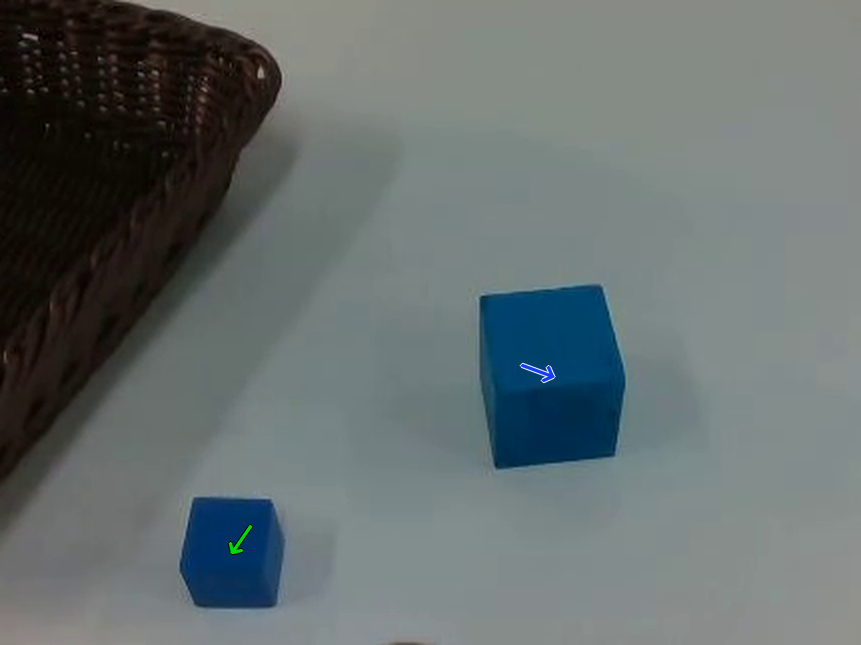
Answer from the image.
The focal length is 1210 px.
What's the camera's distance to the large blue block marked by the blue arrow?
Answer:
17.7in
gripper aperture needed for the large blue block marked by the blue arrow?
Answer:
2.1in
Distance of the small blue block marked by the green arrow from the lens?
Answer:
16.7in
